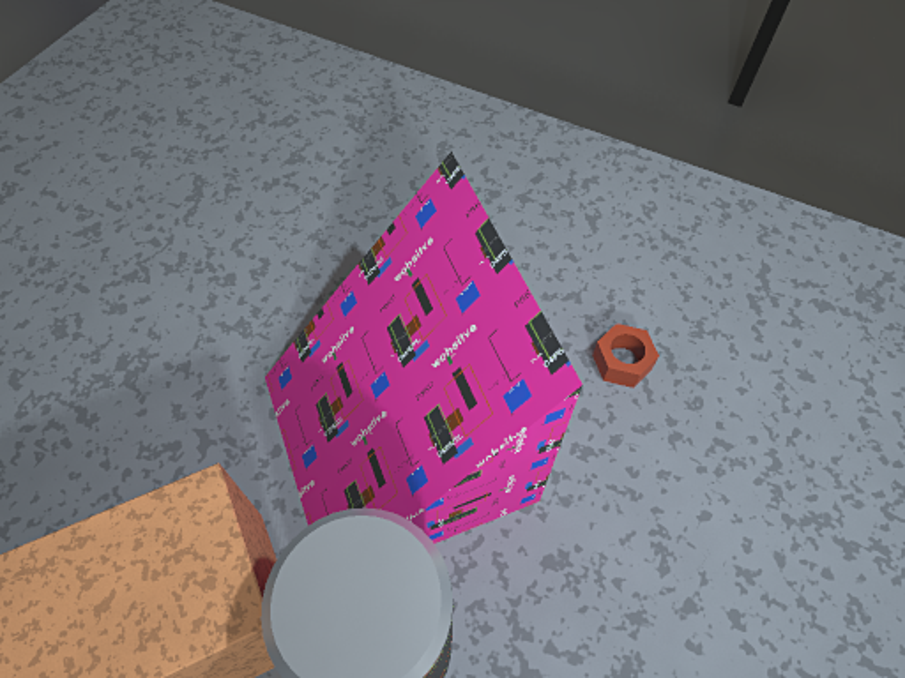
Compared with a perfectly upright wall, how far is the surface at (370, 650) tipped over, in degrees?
90°

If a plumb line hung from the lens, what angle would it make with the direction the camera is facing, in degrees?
31°

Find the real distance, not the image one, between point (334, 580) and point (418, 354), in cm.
11.6 cm

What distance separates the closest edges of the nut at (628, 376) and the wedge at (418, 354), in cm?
6.8 cm

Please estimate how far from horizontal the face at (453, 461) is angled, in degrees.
49°

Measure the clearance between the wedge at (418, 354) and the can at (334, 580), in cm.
0.4 cm

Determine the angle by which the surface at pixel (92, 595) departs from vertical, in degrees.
90°

